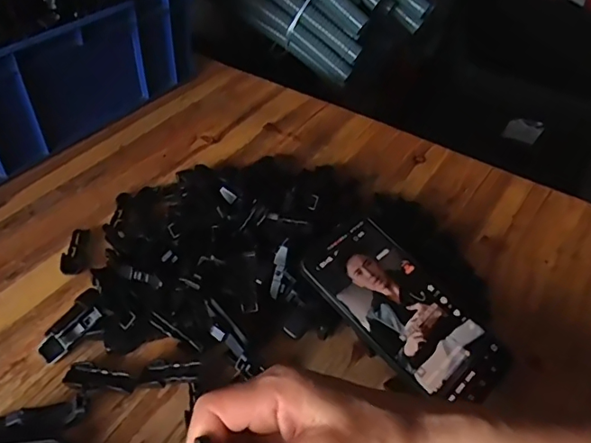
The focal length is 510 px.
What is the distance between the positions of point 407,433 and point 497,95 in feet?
3.674

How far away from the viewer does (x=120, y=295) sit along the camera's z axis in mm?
402

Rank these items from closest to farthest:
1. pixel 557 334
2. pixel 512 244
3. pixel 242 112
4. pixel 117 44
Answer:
1. pixel 557 334
2. pixel 512 244
3. pixel 117 44
4. pixel 242 112

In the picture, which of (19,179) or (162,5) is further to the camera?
(162,5)

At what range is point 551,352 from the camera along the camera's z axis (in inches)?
15.60

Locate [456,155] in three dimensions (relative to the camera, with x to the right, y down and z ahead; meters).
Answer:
(0.182, -0.075, 0.573)

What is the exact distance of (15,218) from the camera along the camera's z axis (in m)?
0.483

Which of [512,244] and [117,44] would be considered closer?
[512,244]

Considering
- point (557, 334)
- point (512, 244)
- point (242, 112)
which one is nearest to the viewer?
point (557, 334)

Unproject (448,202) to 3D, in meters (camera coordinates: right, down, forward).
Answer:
(0.157, -0.020, 0.521)

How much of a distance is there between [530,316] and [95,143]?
47.8 cm

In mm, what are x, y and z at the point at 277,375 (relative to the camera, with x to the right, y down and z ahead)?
(-9, 75, 248)

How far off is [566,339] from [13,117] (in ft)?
1.762

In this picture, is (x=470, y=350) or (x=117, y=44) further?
(x=117, y=44)

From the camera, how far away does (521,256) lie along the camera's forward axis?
475 mm

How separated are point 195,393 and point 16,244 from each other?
228mm

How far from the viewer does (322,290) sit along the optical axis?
38.8 centimetres

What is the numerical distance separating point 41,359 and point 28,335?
1.06 inches

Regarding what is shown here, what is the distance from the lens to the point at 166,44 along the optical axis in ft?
2.007

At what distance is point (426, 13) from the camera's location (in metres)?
0.834

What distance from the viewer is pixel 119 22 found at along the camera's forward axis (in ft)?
1.767

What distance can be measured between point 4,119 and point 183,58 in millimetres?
242

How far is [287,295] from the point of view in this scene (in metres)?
0.406
